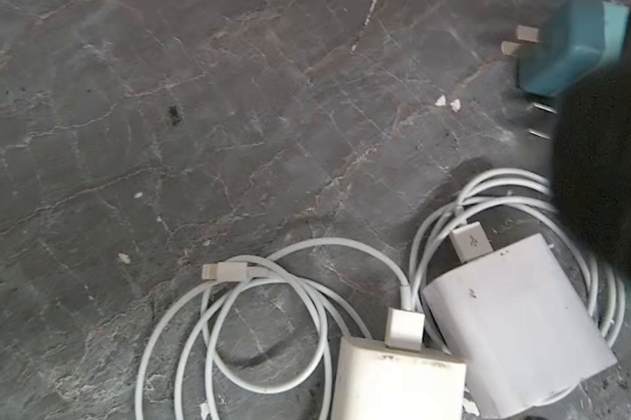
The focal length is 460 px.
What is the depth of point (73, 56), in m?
0.218
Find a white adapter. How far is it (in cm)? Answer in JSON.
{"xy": [508, 309], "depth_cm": 17.3}
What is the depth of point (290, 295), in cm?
20.1
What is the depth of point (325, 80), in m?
0.222
